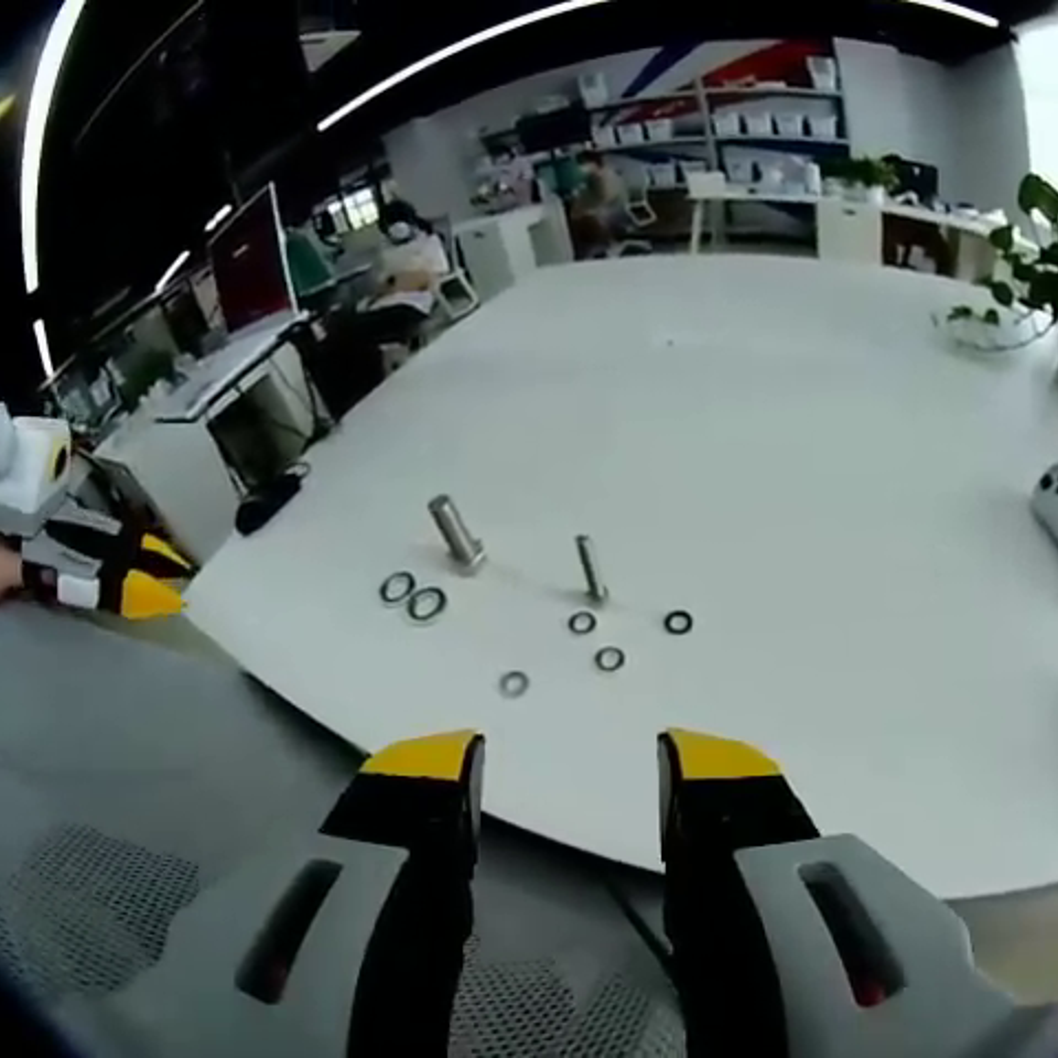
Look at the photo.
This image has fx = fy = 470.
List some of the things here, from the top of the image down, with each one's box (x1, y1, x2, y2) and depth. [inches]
1. white storage bin: [648, 163, 679, 187]; 148.0 in
2. computer monitor: [209, 185, 298, 333]; 23.2 in
3. white cabinet: [818, 198, 882, 264]; 71.0 in
4. metal bolt: [428, 494, 485, 573]; 14.0 in
5. metal washer: [595, 646, 626, 672]; 11.2 in

